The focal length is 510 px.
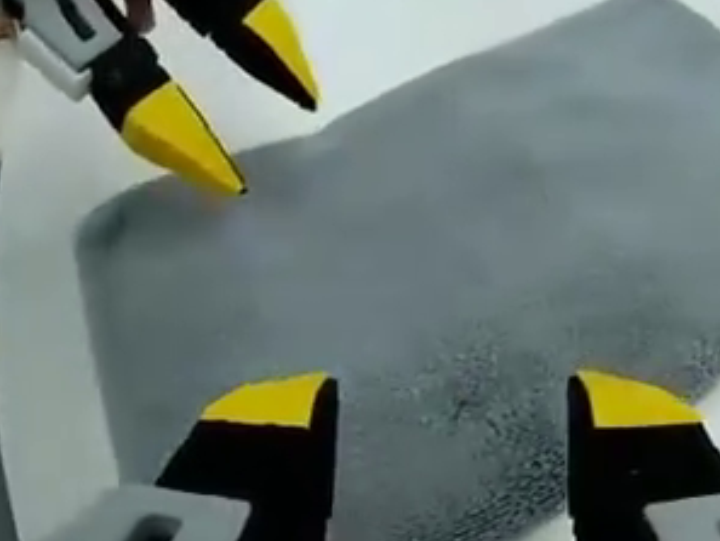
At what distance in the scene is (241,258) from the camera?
0.721ft

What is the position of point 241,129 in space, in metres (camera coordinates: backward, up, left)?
(-0.272, 0.075, 0.067)

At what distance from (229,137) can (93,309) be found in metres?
0.119

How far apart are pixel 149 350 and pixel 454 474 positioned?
0.128 m

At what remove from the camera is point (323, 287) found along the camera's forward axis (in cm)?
20.6

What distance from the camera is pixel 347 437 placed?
17.2 cm

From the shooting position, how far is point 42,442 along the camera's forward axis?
18.5 cm

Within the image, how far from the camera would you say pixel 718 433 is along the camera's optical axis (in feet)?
0.475

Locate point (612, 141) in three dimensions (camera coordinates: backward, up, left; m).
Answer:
(-0.224, 0.060, -0.124)

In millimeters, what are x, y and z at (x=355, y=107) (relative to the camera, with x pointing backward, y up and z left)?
(-266, 87, 3)

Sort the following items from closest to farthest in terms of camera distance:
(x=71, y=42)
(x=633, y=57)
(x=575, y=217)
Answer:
1. (x=71, y=42)
2. (x=575, y=217)
3. (x=633, y=57)

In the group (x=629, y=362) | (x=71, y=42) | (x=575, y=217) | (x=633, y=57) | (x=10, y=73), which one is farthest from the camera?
(x=10, y=73)

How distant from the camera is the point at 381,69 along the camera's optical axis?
0.283 metres

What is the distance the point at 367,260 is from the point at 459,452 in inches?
3.39

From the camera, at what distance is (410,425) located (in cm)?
17.1

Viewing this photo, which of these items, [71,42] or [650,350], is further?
[650,350]

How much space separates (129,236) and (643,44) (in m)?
0.321

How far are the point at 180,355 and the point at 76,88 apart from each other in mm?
108

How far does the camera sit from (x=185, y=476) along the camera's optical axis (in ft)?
0.270

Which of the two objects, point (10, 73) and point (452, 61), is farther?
point (10, 73)

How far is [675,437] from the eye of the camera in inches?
3.00

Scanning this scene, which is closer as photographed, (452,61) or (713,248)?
(713,248)

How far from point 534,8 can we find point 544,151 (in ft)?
0.485
